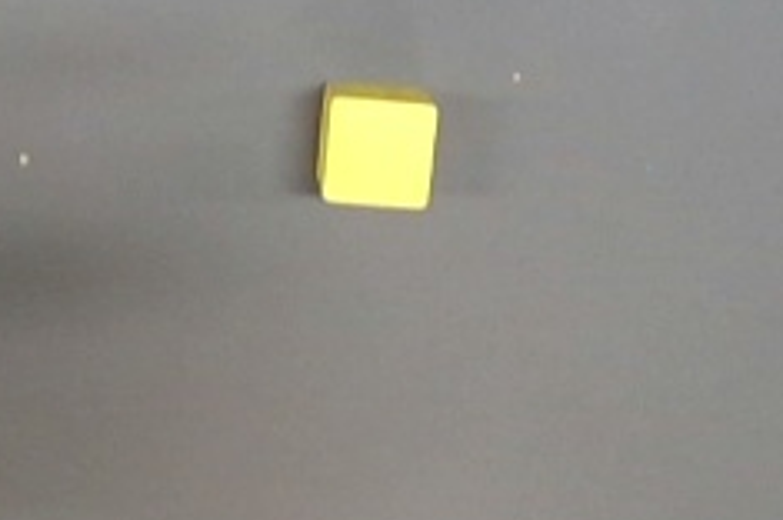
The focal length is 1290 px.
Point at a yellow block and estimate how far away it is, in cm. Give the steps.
Position in the image: (378, 151)
Edge pixels: (372, 209), (380, 86)
Span in the image = √((380 − 372)² + (209 − 86)²) = 123 px
Actual span ≈ 5.7 cm
Distance = focal length × actual span ÷ span in the image = 1290 × 5.7 ÷ 123 = 59.8 cm
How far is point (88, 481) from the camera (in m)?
0.693
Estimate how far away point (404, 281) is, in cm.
66.1
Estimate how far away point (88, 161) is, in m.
0.649
